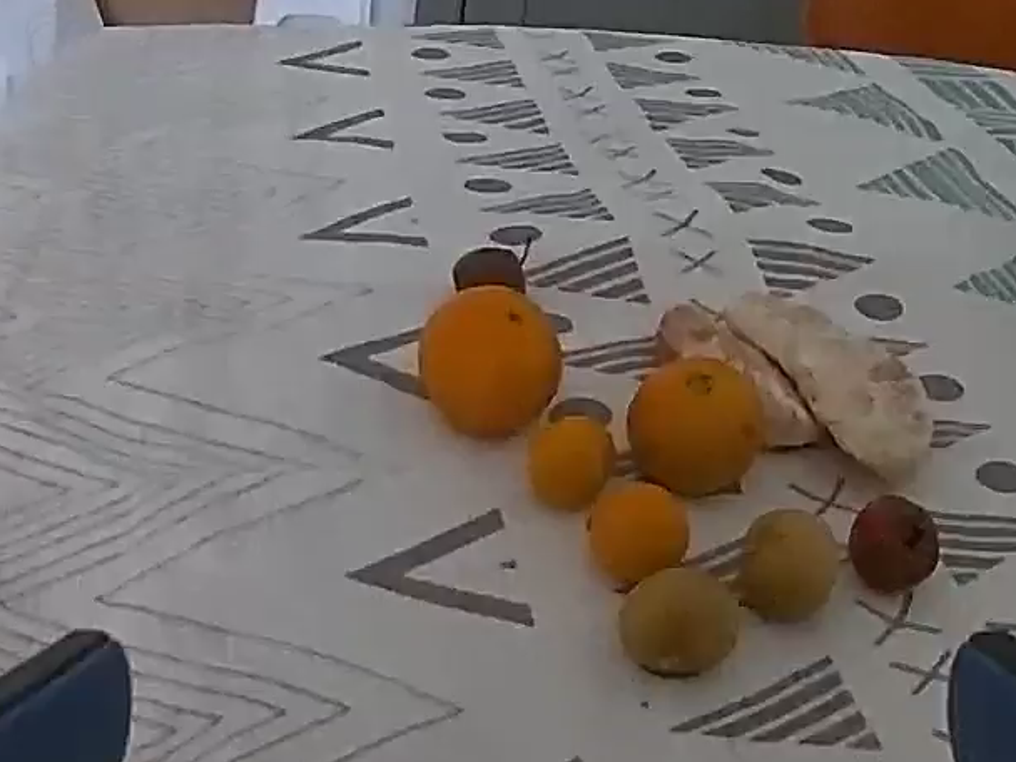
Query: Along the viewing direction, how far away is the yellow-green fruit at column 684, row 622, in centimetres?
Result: ~28.4 cm
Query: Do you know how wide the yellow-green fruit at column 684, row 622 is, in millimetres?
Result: ~29 mm
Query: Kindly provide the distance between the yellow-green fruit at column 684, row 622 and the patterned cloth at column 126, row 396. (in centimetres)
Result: ~17.4 cm
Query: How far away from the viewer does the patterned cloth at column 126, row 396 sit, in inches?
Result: ~13.7 in
